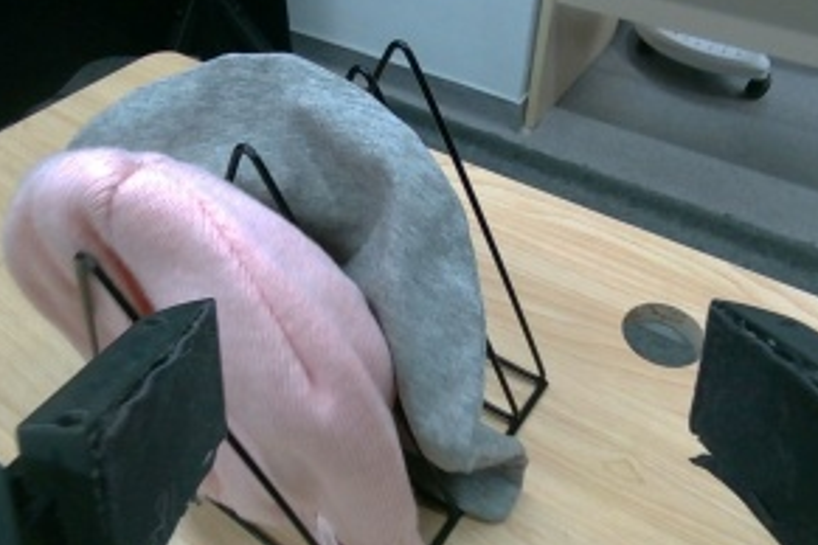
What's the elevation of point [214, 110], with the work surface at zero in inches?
7.0
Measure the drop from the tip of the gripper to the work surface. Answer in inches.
8.2
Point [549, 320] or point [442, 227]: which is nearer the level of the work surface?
point [549, 320]
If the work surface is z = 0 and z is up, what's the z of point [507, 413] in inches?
0.0
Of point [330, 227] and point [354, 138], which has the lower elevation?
point [330, 227]
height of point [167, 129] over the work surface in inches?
6.8
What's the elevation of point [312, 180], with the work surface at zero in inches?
6.3
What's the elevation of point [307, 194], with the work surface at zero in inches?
6.1
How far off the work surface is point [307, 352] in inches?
5.8
